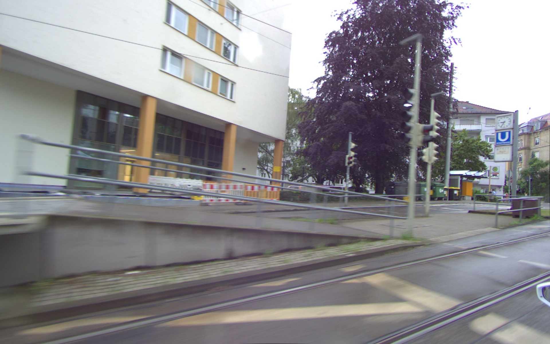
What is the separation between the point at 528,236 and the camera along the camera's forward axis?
8.10m

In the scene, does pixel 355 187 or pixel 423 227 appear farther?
pixel 355 187

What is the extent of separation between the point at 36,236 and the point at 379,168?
76.3ft

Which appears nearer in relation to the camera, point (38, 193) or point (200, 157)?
point (38, 193)

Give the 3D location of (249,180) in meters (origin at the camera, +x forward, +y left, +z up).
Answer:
(27.48, 2.65, -0.61)

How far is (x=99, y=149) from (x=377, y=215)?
15783mm

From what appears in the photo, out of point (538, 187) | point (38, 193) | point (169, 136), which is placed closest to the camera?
point (38, 193)

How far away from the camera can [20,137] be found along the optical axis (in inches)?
533

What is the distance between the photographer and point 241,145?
86.5ft

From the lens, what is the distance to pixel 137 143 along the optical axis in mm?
15687

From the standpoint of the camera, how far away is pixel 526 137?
74768mm

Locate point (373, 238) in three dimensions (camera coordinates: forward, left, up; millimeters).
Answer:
(7755, -2666, -1709)

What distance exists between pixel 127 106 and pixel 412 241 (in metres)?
16.4

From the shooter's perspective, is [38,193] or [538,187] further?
[538,187]

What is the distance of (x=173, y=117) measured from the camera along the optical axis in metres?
18.8

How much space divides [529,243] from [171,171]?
868 inches

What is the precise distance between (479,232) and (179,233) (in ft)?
28.7

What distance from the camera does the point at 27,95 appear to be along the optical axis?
45.0ft

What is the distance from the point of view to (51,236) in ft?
12.7

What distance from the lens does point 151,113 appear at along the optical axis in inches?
621

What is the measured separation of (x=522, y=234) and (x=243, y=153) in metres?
21.4

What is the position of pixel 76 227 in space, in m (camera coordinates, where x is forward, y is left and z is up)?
(4.65, 3.31, -0.84)

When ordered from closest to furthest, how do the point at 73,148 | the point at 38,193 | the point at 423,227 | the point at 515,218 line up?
the point at 423,227 < the point at 515,218 < the point at 38,193 < the point at 73,148
